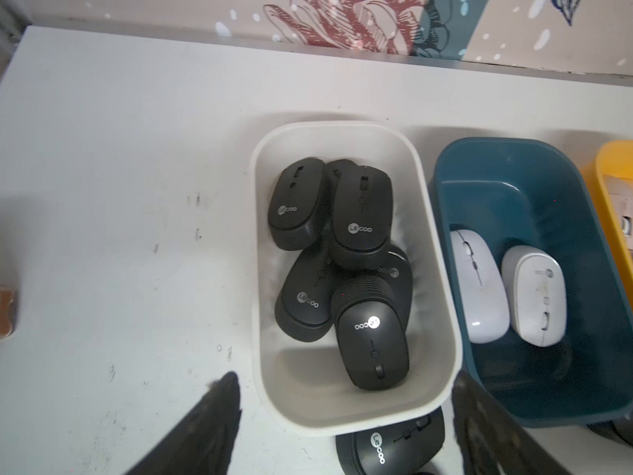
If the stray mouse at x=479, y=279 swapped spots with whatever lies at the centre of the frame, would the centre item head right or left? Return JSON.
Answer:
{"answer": "right"}
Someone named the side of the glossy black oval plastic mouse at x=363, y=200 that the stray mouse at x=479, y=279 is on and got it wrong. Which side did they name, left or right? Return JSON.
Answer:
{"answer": "left"}
